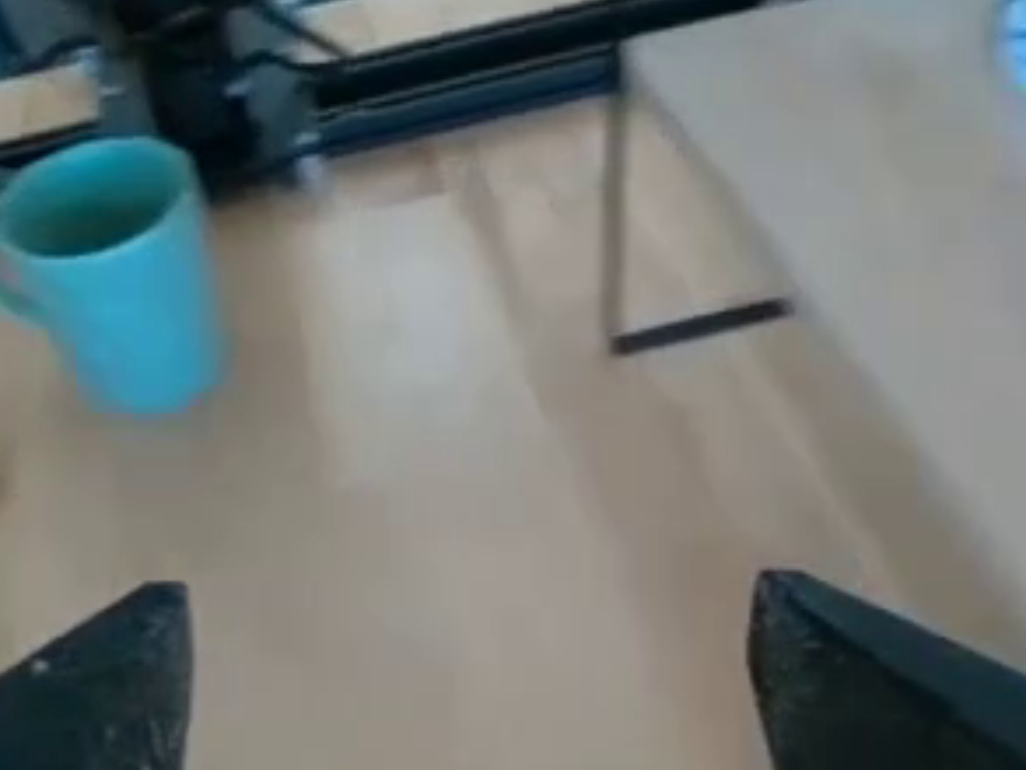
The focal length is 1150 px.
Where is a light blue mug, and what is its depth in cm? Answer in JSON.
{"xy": [127, 260], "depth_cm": 46.0}
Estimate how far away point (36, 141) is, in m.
0.674
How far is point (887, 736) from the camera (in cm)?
8.4
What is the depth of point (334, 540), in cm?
46.1
